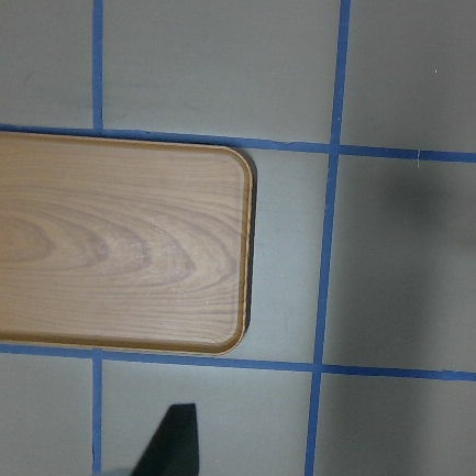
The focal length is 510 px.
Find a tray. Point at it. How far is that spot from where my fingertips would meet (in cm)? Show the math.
Where the fingertips would meet: pixel (349, 414), depth ≈ 16.0 cm
Tray: pixel (98, 241), depth ≈ 53.4 cm
Ahead = object depth - fingertip depth = 53.4 - 16.0 = 37.4 cm
Right of the fingertips ≈ -23.6 cm
Down from the fingertips ≈ -4.5 cm
Straight-line distance = √(ahead² + right² + down²) = √(37.4² + (-23.6)² + (-4.5)²) = 44.5 cm
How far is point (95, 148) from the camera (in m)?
0.52
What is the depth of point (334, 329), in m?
0.55
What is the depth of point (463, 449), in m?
0.58
